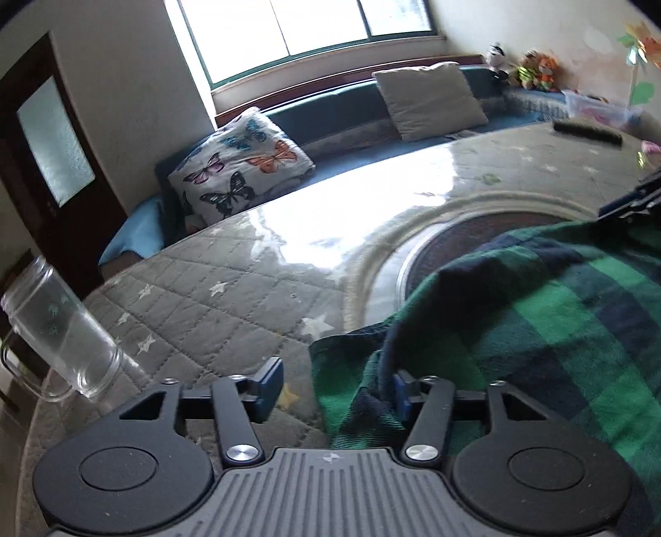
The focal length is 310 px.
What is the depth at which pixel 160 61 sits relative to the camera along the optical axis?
1197 mm

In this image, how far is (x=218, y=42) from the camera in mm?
1718

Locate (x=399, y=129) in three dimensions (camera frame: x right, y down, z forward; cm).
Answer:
(38.4, -92.7, 156.5)

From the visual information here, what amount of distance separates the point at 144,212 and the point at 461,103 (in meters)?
1.88

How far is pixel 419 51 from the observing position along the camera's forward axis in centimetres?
197.5

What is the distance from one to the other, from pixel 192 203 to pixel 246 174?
11.68 inches

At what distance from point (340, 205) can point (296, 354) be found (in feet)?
0.73

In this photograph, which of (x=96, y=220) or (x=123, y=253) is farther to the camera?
(x=96, y=220)

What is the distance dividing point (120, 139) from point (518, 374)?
2123 mm

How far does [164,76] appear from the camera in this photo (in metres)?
1.27

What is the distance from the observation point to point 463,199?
1.033ft

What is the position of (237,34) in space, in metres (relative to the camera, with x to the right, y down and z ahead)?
(-0.756, -2.047, 1.719)

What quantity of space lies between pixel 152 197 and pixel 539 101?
2.38 metres

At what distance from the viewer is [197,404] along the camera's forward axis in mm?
89

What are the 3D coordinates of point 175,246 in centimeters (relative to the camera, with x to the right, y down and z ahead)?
(-25.4, -7.2, 44.7)

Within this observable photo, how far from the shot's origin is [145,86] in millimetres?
1258

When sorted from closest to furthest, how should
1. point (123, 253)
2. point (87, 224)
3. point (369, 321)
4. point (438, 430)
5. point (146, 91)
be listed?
point (438, 430), point (369, 321), point (123, 253), point (146, 91), point (87, 224)

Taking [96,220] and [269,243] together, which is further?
[96,220]

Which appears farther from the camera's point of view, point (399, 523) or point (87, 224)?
point (87, 224)

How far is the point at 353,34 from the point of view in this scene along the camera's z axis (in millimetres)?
1914

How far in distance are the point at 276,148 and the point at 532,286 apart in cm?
145.7

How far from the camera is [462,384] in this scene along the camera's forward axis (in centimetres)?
14.2

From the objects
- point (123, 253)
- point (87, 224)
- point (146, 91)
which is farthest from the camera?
point (87, 224)
